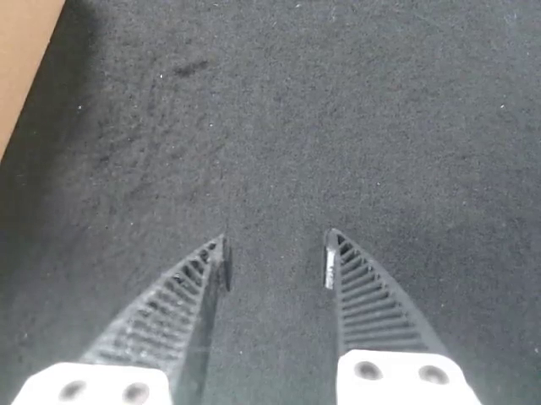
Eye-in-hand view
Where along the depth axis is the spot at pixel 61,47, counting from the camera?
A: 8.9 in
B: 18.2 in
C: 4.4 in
A: 8.9 in
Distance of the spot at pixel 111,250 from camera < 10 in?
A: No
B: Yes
B: Yes
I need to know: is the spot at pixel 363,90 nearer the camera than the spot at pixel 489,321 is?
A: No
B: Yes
A: No
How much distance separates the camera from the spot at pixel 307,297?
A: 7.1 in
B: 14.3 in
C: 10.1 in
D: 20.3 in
A: 7.1 in
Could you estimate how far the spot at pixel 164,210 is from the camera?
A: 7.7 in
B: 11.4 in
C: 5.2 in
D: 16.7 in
A: 7.7 in
